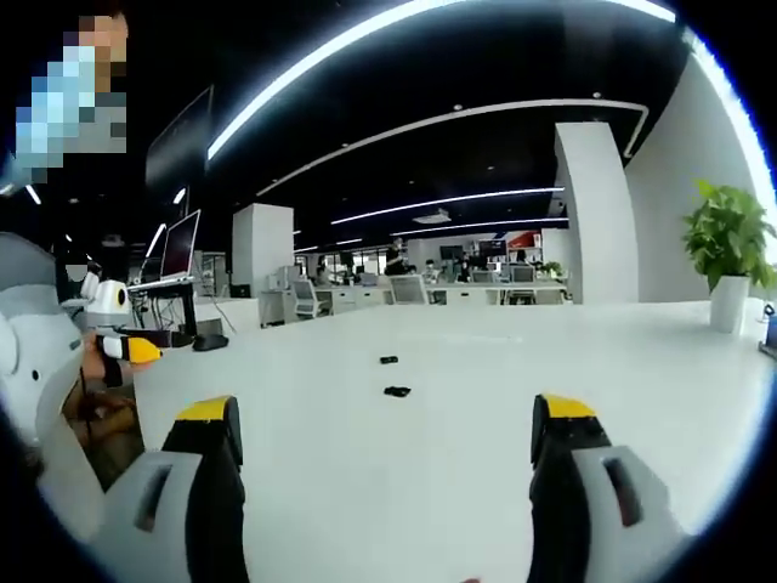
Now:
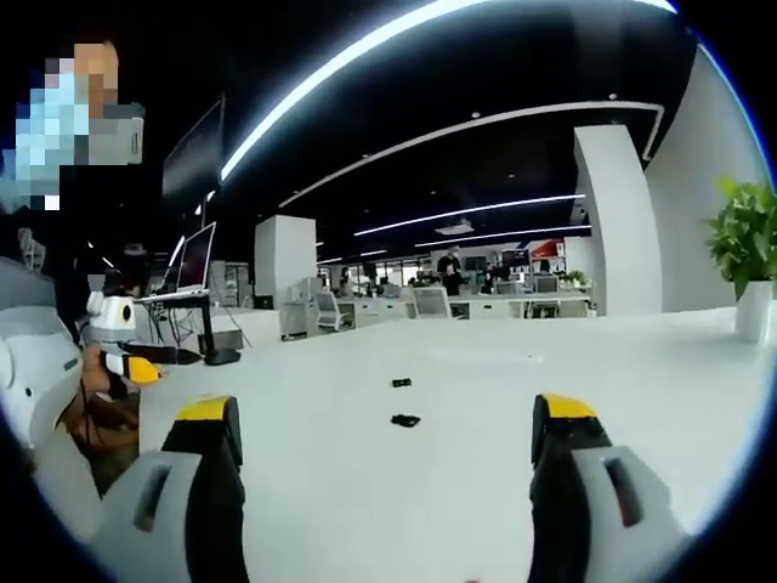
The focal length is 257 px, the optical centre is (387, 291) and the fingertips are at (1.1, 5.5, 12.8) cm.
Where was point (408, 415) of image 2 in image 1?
[399, 387]
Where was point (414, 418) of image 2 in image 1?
[405, 389]
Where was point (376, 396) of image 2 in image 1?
[365, 375]
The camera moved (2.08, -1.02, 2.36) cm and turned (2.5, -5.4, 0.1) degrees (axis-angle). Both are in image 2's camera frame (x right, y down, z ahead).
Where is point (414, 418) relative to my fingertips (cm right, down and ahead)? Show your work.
Same point in image 1: (405, 389)
Lens distortion: too large to triangulate
Depth ≈ 28.3 cm
Right of the camera ≈ 3.2 cm
Down from the camera ≈ 15.4 cm
From the fingertips = (right, down, depth) - fingertips = (3.2, 15.4, 28.3) - (1.1, 5.5, 12.8) = (2.1, 9.9, 15.5) cm
Between the fingers? no
